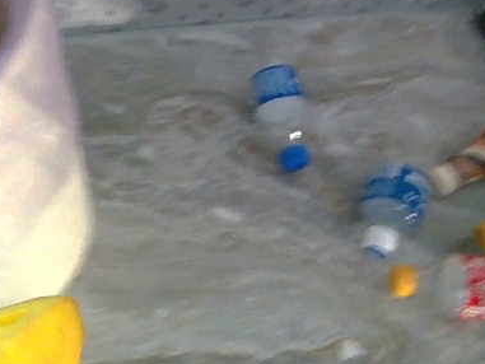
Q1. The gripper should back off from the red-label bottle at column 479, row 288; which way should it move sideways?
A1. left

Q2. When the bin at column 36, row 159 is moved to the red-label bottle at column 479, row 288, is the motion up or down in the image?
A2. down

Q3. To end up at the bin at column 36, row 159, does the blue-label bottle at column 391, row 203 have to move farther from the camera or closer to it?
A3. closer

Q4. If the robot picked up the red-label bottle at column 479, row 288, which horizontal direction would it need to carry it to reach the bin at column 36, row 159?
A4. left

